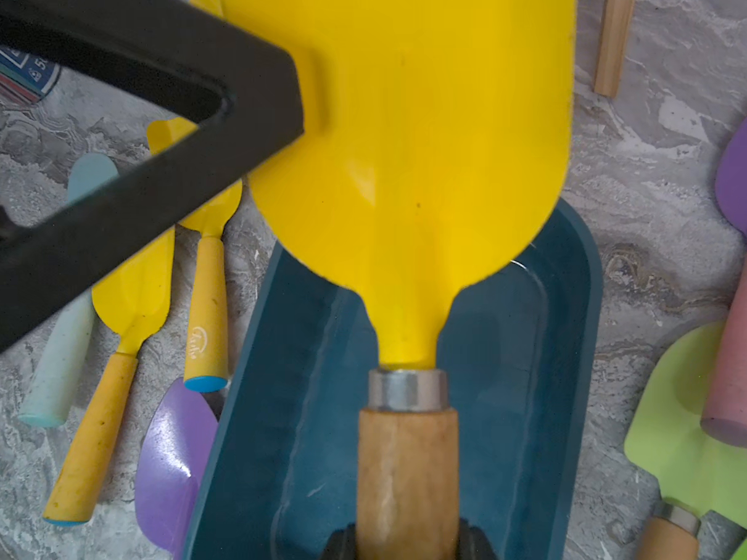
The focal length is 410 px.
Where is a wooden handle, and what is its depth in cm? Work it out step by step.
Location: (406, 518)
Opposite edges: (356, 549), (456, 549)
Size in pixels = 456 - 356 = 100 px
True size: about 1.9 cm
Distance from the camera = focal length * true size / size in pixels = 410 * 1.9 / 100 = 7.8 cm
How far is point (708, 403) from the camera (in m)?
0.200
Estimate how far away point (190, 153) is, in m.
0.075
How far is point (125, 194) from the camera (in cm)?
6.9
